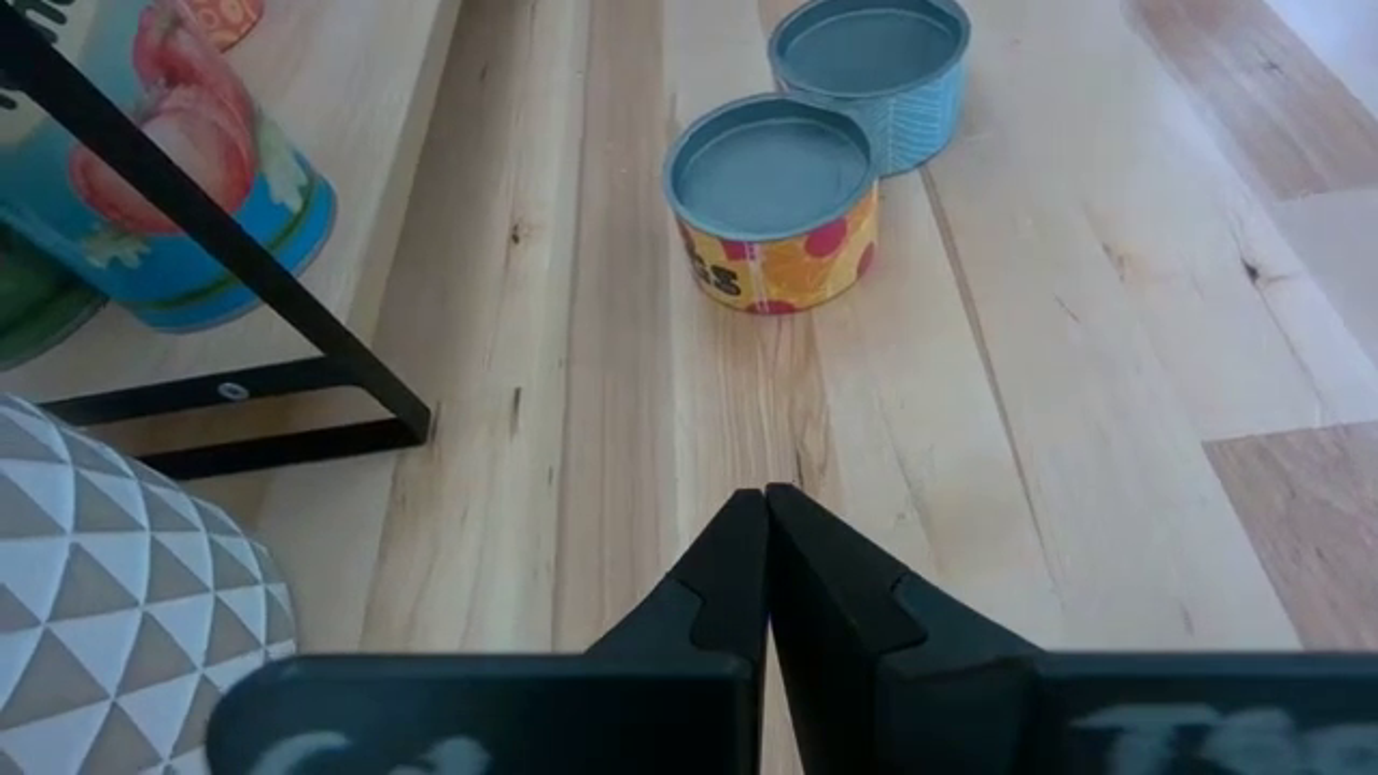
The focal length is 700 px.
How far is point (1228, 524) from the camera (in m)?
0.159
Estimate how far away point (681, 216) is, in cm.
20.0
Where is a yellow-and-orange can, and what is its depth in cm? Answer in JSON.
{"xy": [771, 194], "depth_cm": 20.8}
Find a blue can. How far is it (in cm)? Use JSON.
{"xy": [868, 54], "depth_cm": 23.5}
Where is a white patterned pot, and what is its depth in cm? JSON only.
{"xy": [145, 606], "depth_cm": 14.1}
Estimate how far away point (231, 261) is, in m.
0.150
